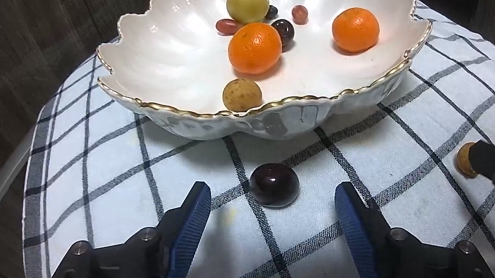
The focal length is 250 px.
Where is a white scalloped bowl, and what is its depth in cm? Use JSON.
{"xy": [168, 67], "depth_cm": 22.7}
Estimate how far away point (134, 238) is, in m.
0.071
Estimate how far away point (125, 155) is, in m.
0.174
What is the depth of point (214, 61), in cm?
23.7
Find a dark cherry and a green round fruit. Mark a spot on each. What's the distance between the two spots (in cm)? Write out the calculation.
Dark cherry: at (274, 183), depth: about 13.1 cm
Green round fruit: at (247, 3), depth: about 24.5 cm
Gap across the image: about 16.4 cm
Depth gap = 24.5 - 13.1 = 11.4 cm
Distance = sqrt(gap across the image^2 + depth gap^2) = sqrt(16.4^2 + 11.4^2) = 20.0 cm
